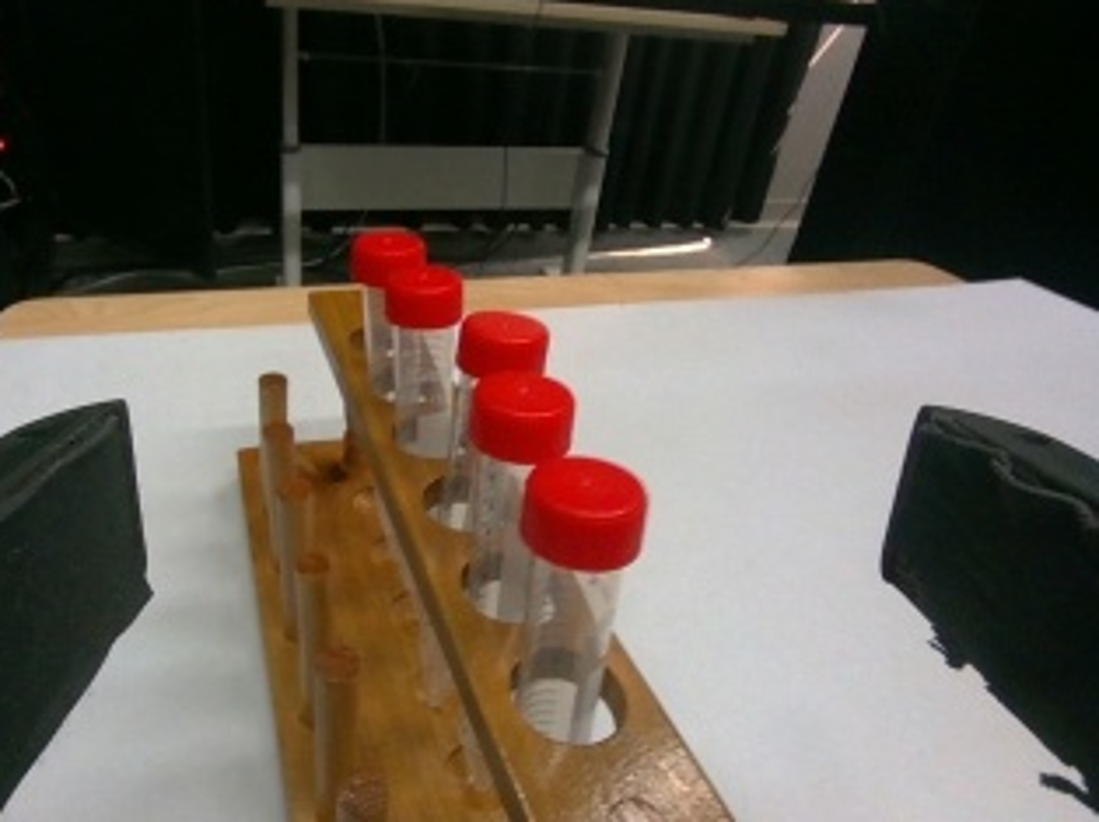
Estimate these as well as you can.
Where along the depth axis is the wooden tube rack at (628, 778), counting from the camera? About 134 mm.
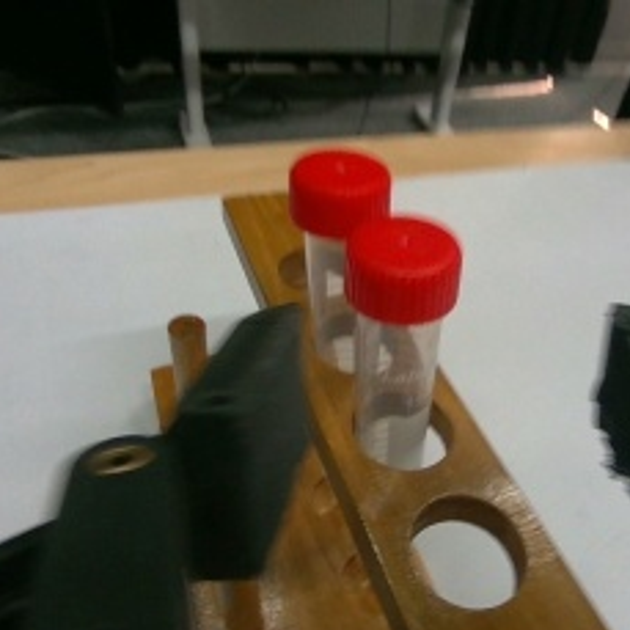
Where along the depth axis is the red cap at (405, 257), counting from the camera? About 103 mm.
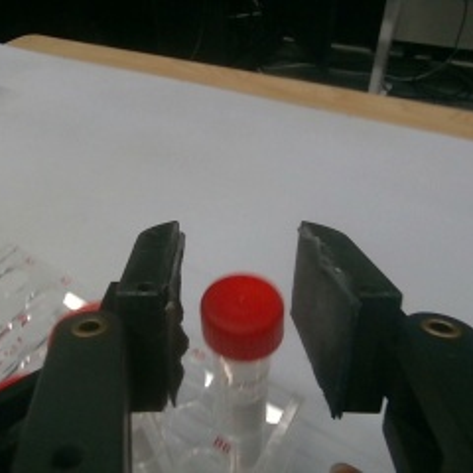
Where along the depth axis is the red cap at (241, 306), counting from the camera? About 105 mm.
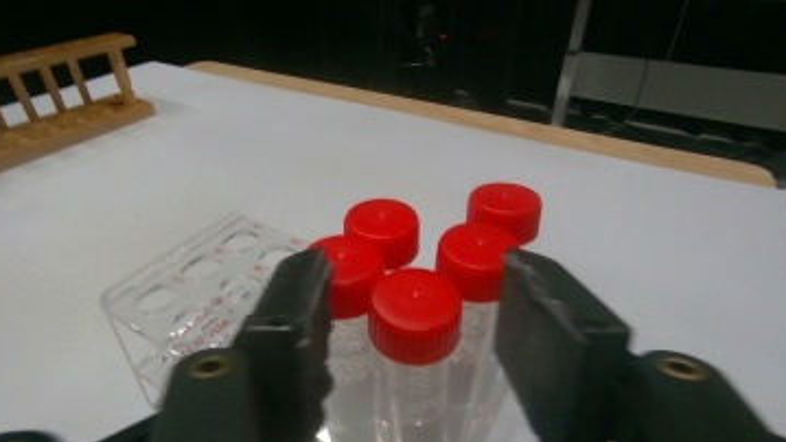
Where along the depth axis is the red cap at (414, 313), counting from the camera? About 89 mm.
